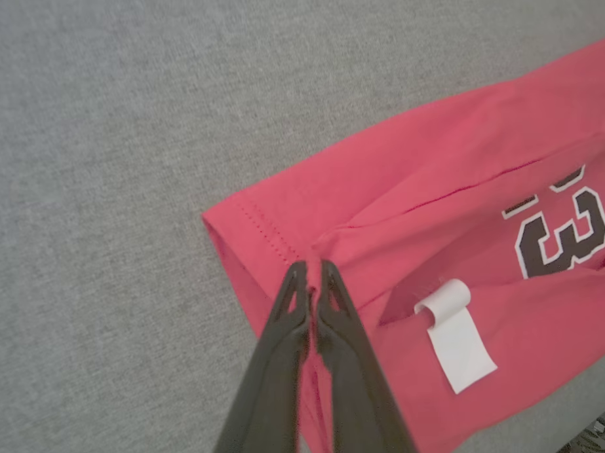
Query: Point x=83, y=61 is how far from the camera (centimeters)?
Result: 14.3 centimeters
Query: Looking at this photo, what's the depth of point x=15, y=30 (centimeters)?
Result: 14.0 centimeters
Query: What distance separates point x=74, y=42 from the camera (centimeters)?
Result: 14.4 centimeters
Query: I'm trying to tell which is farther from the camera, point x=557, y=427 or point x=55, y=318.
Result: point x=557, y=427
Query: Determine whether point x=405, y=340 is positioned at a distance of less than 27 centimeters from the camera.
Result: yes
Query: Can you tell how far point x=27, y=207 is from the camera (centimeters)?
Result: 12.9 centimeters
